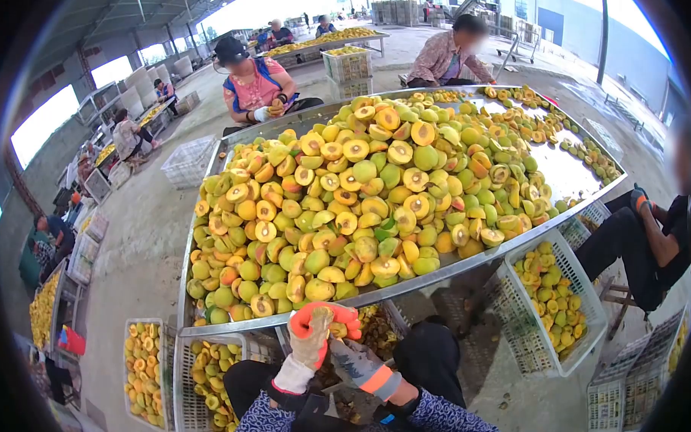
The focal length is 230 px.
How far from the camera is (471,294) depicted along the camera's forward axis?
84.1cm

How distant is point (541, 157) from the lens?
0.780 meters

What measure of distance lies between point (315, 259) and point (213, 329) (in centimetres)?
33.8

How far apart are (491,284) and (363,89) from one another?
6.122ft

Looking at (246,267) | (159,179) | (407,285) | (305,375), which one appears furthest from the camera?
(159,179)

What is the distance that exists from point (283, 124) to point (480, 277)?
1.221m

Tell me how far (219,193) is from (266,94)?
924 millimetres

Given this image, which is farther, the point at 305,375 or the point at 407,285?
the point at 407,285

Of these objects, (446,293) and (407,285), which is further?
(446,293)

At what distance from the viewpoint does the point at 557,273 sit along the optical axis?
2.065 ft

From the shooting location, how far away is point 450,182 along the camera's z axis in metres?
0.567

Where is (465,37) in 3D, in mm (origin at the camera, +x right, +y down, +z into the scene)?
(795, -1215, 1074)

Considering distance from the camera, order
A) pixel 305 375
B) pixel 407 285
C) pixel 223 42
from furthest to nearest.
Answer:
pixel 223 42
pixel 407 285
pixel 305 375

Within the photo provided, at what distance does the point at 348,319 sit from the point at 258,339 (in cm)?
70.8

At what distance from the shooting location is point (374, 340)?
0.736 m

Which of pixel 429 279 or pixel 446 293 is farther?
pixel 446 293

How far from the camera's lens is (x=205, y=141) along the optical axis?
165.0 cm

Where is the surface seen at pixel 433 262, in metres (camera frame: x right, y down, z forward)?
(0.208, 0.111, 0.521)

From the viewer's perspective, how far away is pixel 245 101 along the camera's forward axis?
1.223 metres

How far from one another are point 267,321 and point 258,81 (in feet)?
4.355

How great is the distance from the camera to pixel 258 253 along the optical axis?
23.44 inches

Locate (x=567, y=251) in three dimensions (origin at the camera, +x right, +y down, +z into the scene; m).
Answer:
(0.879, 0.134, 0.601)

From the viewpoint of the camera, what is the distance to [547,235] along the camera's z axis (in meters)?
0.699
